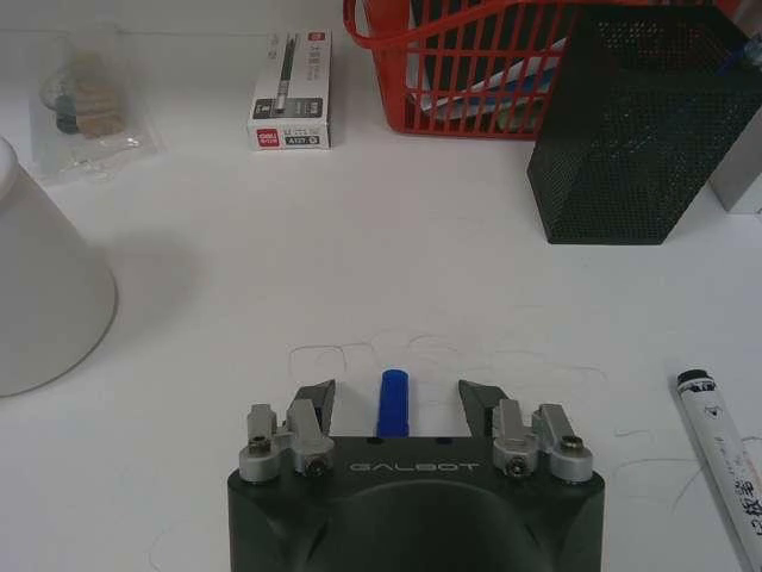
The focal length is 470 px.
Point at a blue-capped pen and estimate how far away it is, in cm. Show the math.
Pixel: (393, 404)
Endpoints: (379, 403), (408, 403)
Apparent size = 408 - 379 = 29 px
Physical size ≈ 1.3 cm
Distance = focal length × physical size / apparent size = 470 × 1.3 / 29 = 21.1 cm
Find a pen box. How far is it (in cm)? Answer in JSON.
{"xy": [292, 89], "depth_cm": 34.8}
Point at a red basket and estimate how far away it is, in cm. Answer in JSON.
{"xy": [476, 61], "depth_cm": 29.0}
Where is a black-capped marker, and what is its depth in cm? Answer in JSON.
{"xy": [717, 453], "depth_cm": 19.6}
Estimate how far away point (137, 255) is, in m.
0.280
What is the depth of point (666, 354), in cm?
23.9
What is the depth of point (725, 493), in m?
0.190
